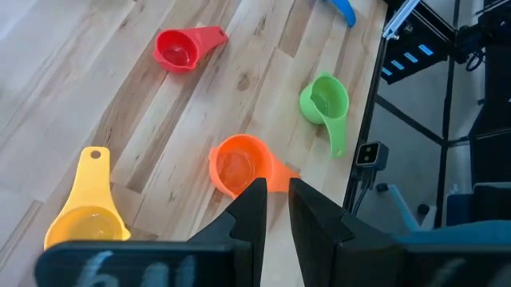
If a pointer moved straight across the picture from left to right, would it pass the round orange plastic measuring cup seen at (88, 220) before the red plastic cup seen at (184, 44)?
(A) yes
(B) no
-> A
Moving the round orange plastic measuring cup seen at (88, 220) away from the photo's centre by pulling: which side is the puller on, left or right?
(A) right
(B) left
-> B
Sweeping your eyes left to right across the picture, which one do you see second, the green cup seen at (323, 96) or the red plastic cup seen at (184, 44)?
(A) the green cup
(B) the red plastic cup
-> A
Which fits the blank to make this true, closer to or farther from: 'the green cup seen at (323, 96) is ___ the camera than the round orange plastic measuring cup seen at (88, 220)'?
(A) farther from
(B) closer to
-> A
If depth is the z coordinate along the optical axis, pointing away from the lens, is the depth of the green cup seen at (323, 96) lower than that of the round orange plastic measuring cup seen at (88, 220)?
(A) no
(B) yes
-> A
